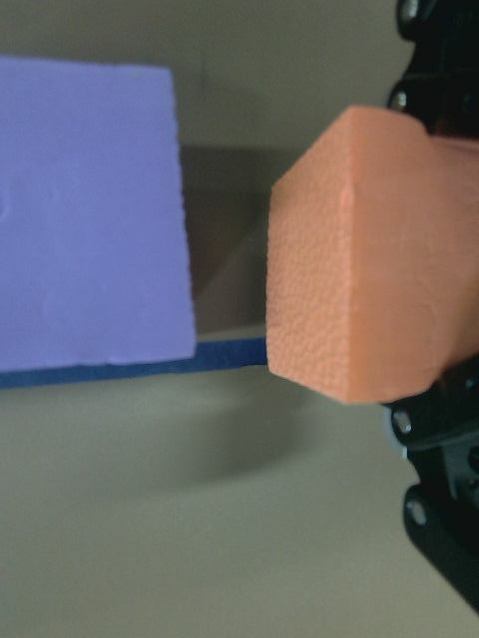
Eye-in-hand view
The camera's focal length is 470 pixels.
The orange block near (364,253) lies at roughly 3.7 inches from the camera.
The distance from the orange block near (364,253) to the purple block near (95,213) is 2.1 inches.
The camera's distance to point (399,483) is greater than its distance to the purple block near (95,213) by 3.6 inches.
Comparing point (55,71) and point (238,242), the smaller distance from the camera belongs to point (55,71).
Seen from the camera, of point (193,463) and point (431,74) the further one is point (193,463).
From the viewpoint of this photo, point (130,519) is 6.0 inches away.
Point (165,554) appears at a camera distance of 6.1 inches.
